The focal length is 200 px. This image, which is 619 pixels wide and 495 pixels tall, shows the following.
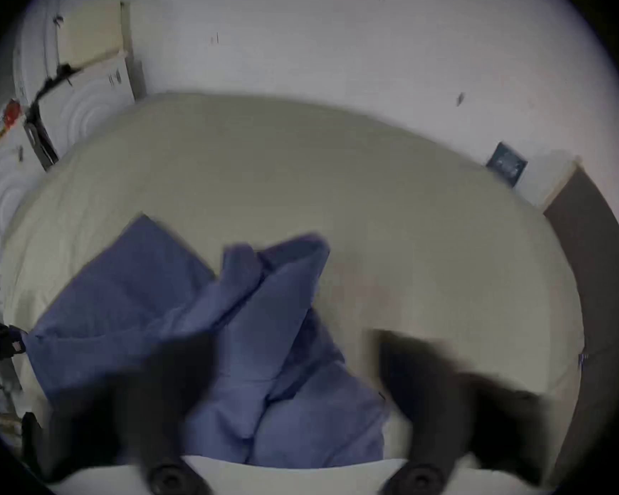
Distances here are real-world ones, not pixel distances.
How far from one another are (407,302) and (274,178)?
0.258 meters

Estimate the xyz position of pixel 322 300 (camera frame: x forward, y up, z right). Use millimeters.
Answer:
(204, -54, 13)

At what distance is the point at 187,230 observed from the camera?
0.229 meters

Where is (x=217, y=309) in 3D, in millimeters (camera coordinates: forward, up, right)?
(191, -65, -95)

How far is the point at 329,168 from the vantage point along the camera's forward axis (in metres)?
0.338

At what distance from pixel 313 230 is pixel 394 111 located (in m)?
0.629

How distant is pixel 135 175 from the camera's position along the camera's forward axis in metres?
0.281

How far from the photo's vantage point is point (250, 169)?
0.311 metres

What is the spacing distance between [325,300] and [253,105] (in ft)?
2.067

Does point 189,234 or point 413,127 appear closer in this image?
point 189,234

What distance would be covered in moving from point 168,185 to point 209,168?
0.255 feet

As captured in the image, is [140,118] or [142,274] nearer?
[142,274]

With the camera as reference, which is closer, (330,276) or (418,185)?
(330,276)

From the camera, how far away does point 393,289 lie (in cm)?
22.0

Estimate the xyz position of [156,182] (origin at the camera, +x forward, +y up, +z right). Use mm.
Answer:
(273, 112, -265)

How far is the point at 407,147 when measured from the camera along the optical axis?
0.455 metres

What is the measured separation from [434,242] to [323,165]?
0.225 meters

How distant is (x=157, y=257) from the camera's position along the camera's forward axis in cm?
19.4

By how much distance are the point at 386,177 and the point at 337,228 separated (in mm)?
174

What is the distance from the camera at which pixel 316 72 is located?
0.537 meters

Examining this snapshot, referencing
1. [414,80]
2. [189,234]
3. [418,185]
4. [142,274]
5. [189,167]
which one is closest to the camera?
[142,274]

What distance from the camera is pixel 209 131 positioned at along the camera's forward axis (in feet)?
1.290

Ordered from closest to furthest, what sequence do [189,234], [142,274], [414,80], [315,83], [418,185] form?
[142,274] < [189,234] < [418,185] < [414,80] < [315,83]
